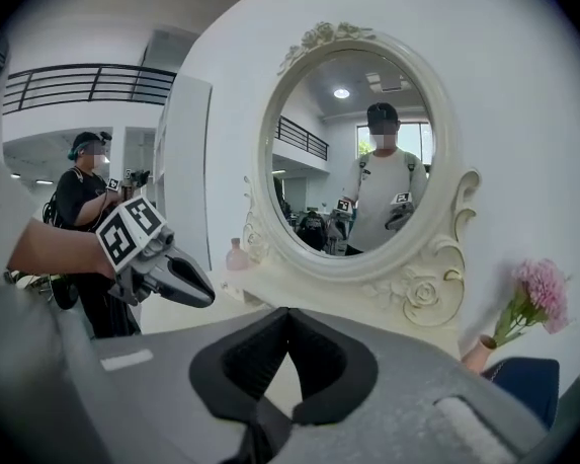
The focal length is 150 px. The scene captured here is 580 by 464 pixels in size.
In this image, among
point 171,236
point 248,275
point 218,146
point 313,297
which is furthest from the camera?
point 218,146

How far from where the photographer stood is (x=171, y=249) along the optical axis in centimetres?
21.8

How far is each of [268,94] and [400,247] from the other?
0.55 m

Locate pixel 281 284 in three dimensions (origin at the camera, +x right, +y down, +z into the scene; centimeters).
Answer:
(-2.4, 15.5, 44.1)

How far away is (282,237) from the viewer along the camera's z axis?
1.474 ft

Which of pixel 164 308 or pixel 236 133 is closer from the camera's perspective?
pixel 164 308

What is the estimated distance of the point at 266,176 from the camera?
491mm

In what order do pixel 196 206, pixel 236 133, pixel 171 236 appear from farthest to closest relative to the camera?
pixel 196 206
pixel 236 133
pixel 171 236

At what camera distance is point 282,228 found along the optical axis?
0.47m

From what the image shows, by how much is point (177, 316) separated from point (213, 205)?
64.8cm

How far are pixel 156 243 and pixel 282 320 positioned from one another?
215 mm

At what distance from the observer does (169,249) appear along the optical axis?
21.3 centimetres

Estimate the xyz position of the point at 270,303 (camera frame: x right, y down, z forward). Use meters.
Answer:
(-0.047, 0.177, 0.356)

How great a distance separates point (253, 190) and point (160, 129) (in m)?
1.45

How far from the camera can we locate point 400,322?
0.847ft

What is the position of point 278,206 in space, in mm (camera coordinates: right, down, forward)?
(-37, -86, 505)

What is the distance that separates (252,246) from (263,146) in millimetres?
345

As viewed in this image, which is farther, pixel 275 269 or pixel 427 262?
pixel 275 269

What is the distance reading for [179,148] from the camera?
2.386ft

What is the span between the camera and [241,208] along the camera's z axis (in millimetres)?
628

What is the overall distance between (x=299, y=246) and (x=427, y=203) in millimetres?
324

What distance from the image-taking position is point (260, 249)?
0.53 meters

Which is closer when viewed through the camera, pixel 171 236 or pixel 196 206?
pixel 171 236
